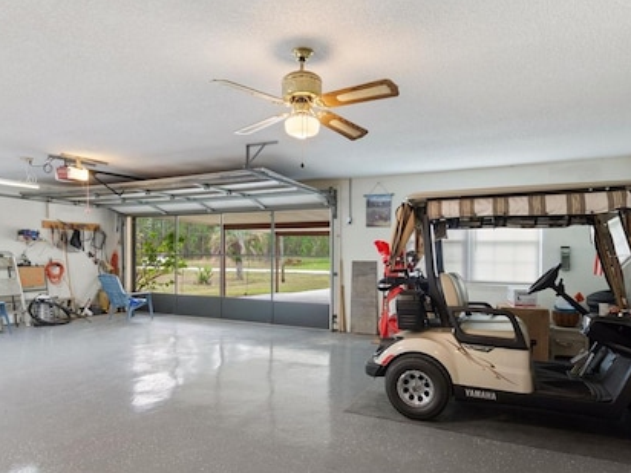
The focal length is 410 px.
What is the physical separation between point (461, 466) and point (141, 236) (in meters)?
9.21

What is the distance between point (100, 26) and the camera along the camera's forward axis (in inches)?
96.9

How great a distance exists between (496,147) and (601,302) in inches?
85.6

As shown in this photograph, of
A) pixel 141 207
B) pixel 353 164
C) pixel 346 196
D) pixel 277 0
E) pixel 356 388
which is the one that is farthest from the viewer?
pixel 141 207

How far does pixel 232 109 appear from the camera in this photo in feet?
12.9

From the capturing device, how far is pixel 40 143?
4973 mm

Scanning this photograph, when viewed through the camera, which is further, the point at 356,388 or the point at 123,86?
the point at 356,388

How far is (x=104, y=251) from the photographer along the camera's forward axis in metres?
9.70

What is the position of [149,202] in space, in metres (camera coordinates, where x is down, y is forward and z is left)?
(-0.70, 8.66, 3.53)

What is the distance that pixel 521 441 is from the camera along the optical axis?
3.07 meters

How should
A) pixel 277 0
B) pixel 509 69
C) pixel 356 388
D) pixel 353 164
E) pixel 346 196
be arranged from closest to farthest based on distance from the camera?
1. pixel 277 0
2. pixel 509 69
3. pixel 356 388
4. pixel 353 164
5. pixel 346 196

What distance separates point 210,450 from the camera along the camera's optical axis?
9.32 feet

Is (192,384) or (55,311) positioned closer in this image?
(192,384)

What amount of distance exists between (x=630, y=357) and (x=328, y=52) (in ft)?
10.3

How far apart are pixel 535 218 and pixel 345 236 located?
4234 millimetres

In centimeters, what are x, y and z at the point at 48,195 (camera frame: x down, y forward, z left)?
(-78, 780, 514)

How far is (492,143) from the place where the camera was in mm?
5194

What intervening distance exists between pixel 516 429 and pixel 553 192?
1.89m

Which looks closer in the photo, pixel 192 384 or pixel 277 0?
pixel 277 0

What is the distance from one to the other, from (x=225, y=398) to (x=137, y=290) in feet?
23.4

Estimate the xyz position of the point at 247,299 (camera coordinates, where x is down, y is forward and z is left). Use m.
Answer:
(1.34, 8.64, 1.45)

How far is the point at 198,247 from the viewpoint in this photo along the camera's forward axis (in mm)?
9446

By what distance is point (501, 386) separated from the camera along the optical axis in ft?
10.8
